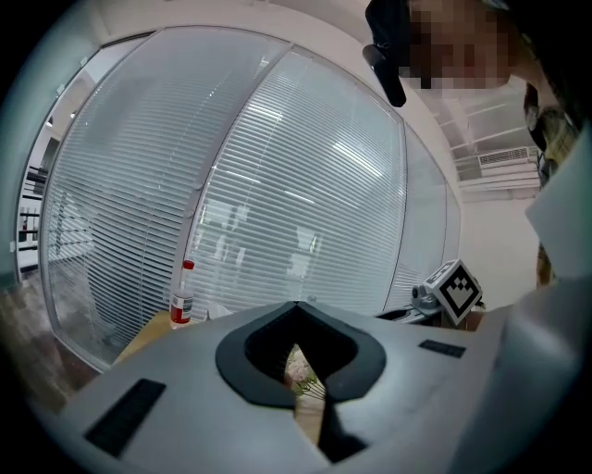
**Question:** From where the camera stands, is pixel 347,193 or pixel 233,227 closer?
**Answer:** pixel 233,227

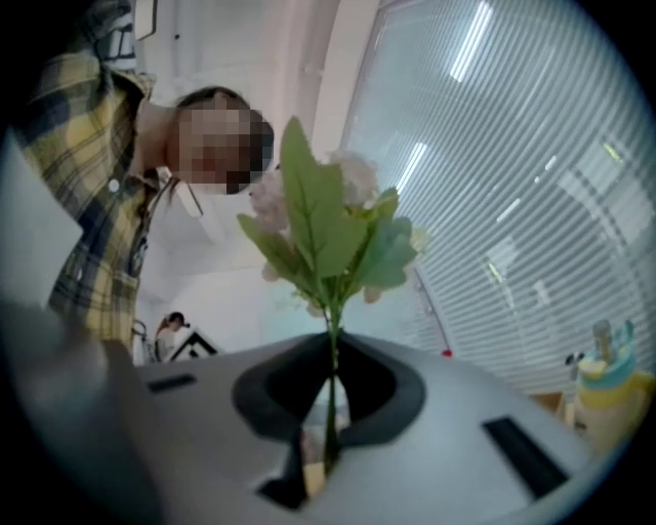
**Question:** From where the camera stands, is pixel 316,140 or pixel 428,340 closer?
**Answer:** pixel 428,340

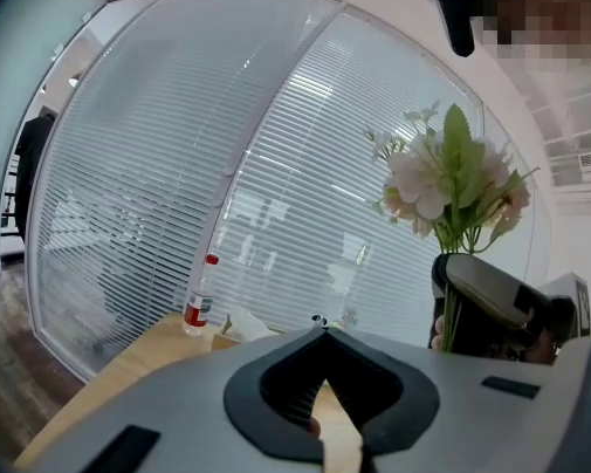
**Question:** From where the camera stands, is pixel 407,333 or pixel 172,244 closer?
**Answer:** pixel 172,244

